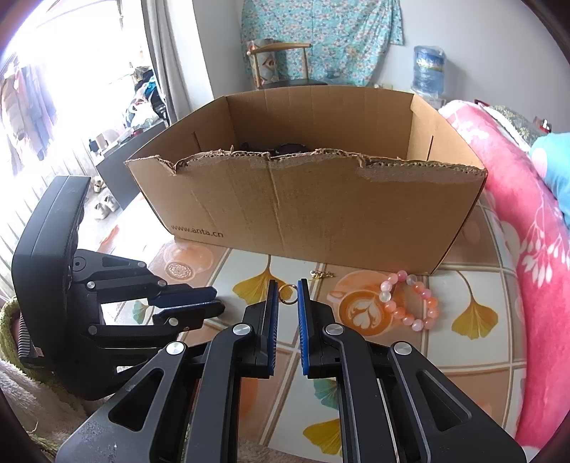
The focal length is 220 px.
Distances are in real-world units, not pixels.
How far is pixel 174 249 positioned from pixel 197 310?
112mm

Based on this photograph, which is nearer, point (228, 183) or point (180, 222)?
point (228, 183)

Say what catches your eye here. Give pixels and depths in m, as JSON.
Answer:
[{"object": "cardboard box", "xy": [320, 206], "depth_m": 0.150}]

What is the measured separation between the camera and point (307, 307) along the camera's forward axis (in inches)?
3.69

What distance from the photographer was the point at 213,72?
1.092m

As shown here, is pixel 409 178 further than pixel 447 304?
No

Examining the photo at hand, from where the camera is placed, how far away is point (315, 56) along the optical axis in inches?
47.35

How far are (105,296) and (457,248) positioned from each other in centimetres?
32.5

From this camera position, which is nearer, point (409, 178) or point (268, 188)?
point (409, 178)

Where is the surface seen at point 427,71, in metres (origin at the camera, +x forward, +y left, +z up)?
(0.888, -0.854, 1.021)

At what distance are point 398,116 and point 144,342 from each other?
378mm

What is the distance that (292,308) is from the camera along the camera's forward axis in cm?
18.3

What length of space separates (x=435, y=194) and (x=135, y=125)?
4.656 feet

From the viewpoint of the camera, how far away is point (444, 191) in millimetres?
112

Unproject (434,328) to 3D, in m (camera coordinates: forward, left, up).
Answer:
(0.147, -0.122, -0.078)

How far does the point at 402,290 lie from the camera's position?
0.578 feet

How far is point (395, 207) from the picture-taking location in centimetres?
13.4

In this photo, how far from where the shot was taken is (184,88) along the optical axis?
1.148m
